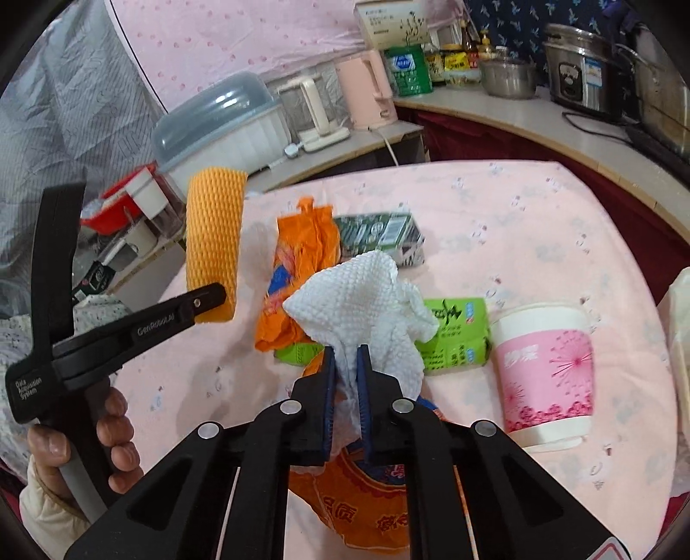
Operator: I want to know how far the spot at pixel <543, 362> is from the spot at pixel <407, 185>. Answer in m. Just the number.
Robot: 0.308
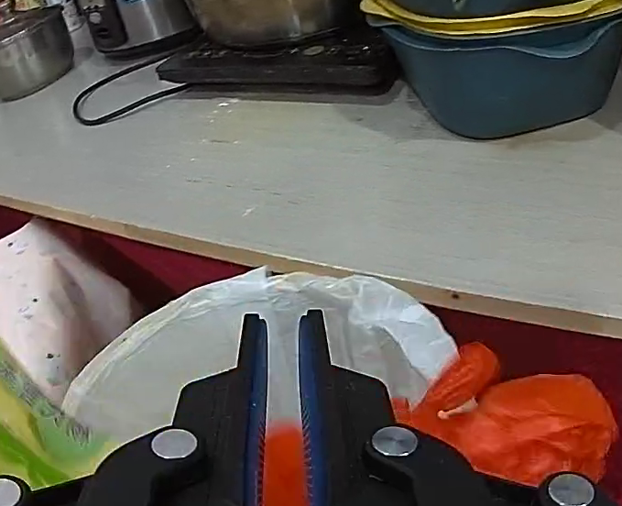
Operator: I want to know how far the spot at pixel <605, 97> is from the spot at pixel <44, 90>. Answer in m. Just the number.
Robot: 0.806
